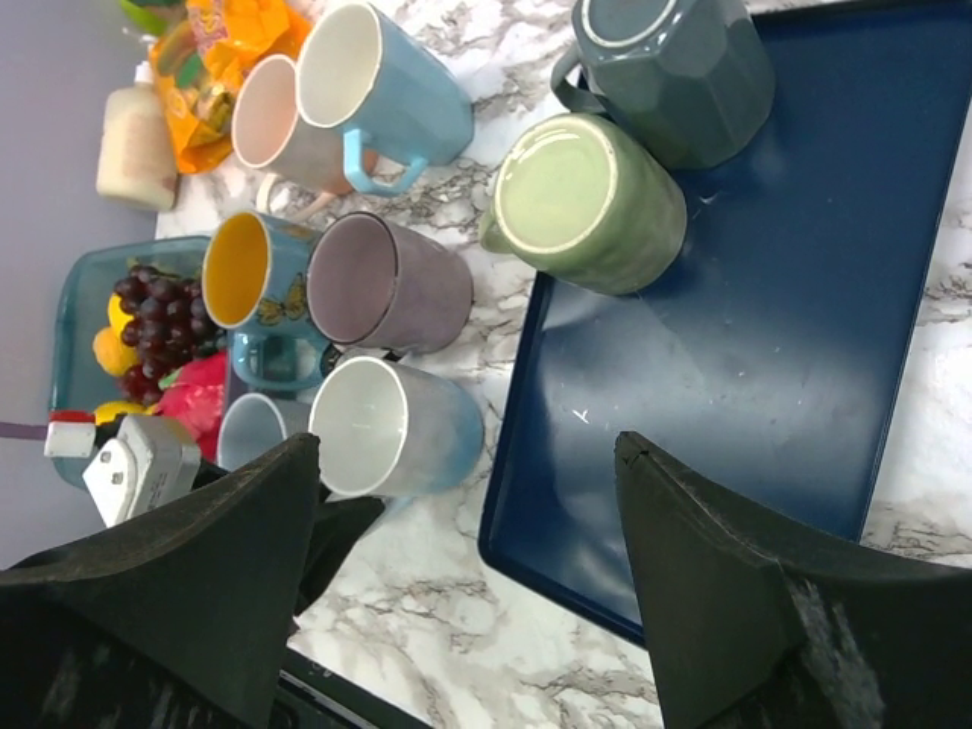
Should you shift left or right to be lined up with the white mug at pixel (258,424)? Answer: left
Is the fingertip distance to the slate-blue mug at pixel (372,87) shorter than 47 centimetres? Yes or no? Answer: yes
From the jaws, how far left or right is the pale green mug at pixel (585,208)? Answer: right: 5.5 centimetres
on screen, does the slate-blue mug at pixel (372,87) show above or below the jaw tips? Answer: above
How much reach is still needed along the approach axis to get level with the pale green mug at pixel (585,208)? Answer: 16.9 centimetres
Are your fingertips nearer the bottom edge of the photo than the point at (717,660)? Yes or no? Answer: no
